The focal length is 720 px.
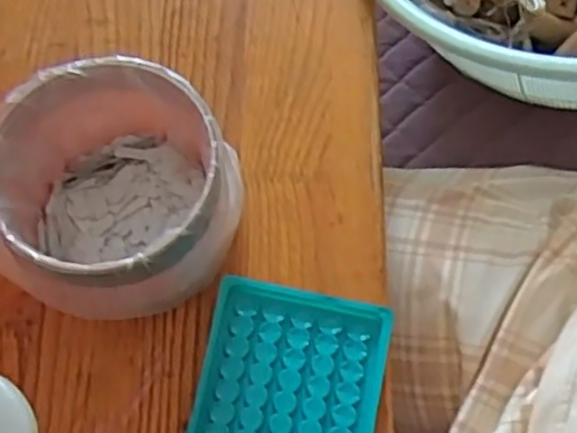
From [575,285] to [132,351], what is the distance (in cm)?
25.1

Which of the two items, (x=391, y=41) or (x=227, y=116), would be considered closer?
(x=227, y=116)

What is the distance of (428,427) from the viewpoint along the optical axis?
17.36 inches

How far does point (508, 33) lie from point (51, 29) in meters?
0.31

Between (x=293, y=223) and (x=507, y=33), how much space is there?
21.8cm

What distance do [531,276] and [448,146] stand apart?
0.16m

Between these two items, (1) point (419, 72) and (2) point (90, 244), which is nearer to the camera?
(2) point (90, 244)

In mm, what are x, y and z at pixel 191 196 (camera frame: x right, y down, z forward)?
(-54, -11, 397)

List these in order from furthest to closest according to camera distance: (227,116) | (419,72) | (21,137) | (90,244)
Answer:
(419,72)
(227,116)
(90,244)
(21,137)

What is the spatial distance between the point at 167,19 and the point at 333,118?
134 millimetres

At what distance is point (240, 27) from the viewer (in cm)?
47.4

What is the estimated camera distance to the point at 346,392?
0.38 meters

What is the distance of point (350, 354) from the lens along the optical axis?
1.265 ft

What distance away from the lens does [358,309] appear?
39.1 cm

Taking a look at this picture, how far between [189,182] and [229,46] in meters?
0.12

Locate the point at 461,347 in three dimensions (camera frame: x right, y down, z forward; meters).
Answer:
(0.099, 0.075, 0.418)

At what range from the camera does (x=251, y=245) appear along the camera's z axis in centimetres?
41.3

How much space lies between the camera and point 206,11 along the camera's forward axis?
0.48 meters

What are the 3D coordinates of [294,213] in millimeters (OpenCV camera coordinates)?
(3, -2, 425)

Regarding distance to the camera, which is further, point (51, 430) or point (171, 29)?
point (171, 29)

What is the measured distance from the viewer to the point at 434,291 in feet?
1.41

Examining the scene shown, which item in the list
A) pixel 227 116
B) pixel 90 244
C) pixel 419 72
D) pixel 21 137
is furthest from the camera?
pixel 419 72

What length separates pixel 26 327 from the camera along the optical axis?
396 millimetres
